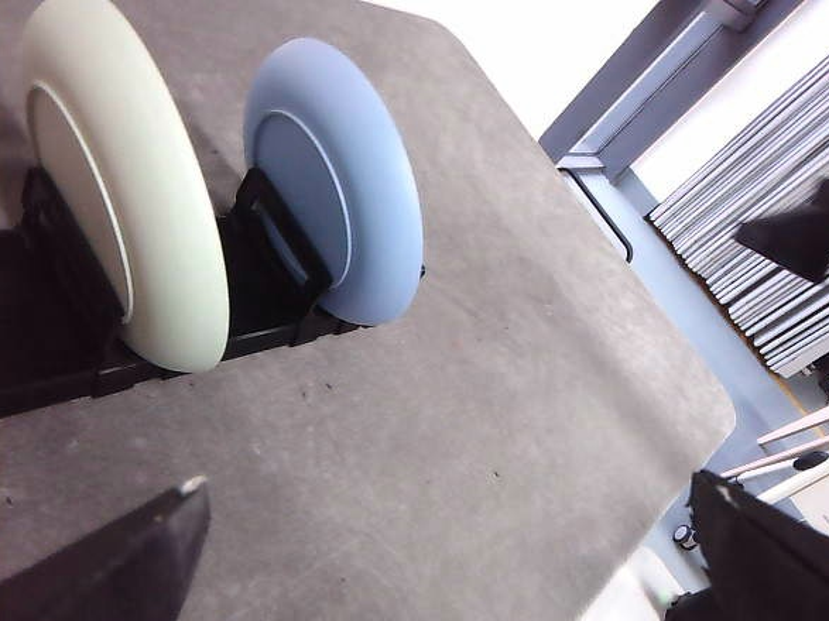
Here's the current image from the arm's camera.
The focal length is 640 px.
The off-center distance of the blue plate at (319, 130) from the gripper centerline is 7.9 cm left.
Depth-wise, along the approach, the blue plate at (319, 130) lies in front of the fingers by 29.3 cm.
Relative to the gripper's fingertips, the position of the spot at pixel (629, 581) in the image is lower.
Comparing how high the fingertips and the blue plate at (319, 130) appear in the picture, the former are lower.
